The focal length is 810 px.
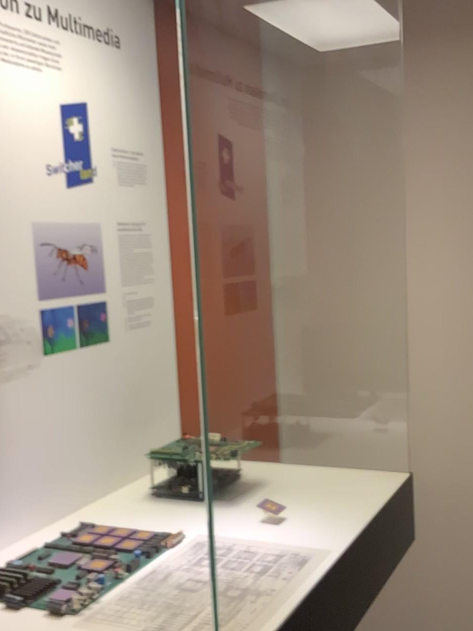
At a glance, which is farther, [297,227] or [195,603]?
[297,227]

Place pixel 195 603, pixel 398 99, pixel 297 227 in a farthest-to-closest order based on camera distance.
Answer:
pixel 297 227
pixel 398 99
pixel 195 603

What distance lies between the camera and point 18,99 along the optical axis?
1465mm

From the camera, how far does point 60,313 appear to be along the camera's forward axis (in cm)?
136

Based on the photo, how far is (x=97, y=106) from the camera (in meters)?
1.68

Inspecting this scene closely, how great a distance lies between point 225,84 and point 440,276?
82cm

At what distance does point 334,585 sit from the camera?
127cm

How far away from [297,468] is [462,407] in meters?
0.79

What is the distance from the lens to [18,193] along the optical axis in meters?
1.48

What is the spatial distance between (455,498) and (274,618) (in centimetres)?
143

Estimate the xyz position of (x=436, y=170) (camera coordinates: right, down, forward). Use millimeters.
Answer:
(577, -417, 2329)

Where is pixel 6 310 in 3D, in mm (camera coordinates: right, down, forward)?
(-402, -9, 1433)

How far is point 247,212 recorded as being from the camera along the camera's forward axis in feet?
7.76

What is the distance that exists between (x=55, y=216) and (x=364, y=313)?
1.16 m

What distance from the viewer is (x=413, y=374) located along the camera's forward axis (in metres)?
2.41

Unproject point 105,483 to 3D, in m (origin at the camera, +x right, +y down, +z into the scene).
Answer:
(-0.28, 0.36, 1.74)

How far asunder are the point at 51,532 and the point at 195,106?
118cm

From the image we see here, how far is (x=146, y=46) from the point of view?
193 centimetres

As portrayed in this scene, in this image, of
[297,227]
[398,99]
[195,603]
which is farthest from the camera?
[297,227]

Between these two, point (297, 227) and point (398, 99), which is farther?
point (297, 227)

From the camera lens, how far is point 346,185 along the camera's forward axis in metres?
2.46

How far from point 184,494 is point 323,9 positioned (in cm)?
111

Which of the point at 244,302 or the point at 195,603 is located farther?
the point at 244,302
